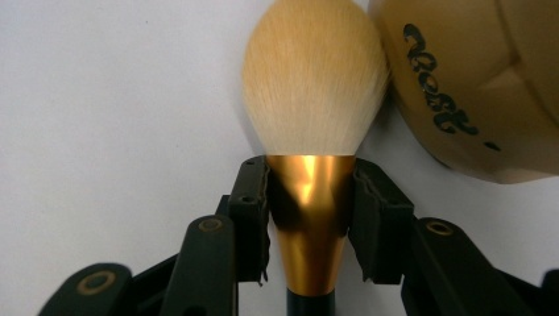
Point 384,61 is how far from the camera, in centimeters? 7.5 cm
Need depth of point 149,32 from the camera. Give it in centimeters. 10.4 cm
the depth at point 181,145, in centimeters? 10.3 cm
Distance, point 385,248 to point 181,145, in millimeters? 75 mm
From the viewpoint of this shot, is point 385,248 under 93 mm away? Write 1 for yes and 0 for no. 1
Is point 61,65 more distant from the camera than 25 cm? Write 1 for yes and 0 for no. 0
